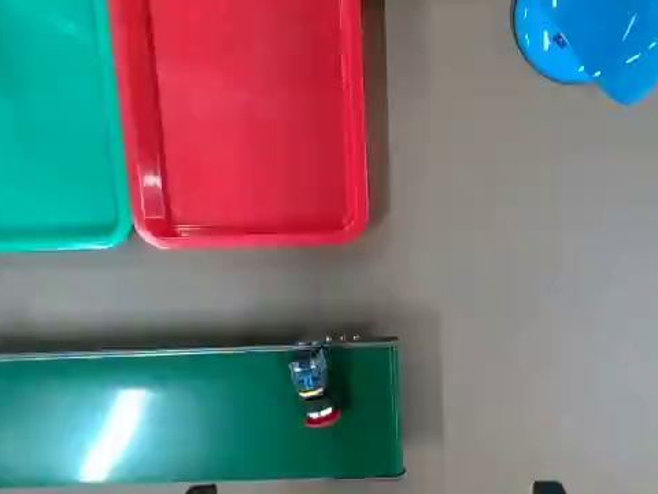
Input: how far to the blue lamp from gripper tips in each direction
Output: 120 mm right, 188 mm up and 161 mm forward, relative to the hand.
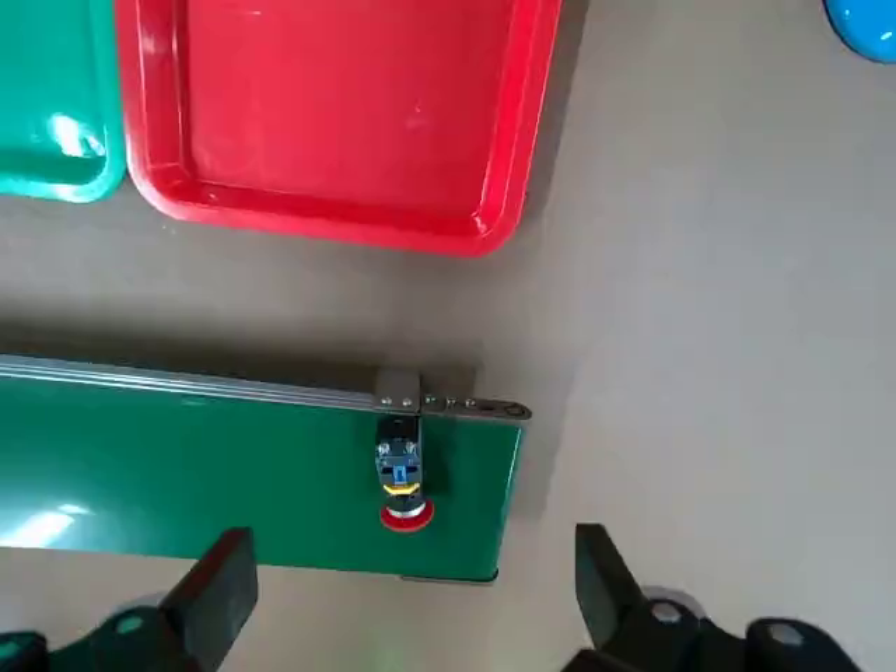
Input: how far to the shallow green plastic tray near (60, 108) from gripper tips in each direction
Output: 255 mm left, 185 mm up and 230 mm forward, relative to the hand.
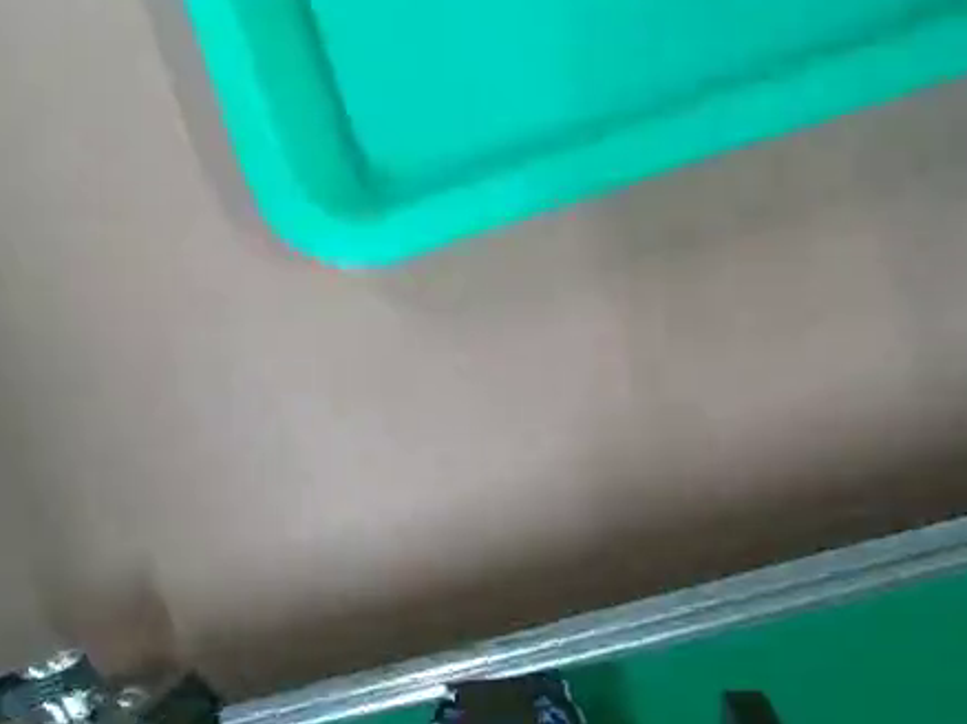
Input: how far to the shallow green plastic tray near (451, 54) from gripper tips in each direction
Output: 16 mm left, 151 mm up and 135 mm forward, relative to the hand.
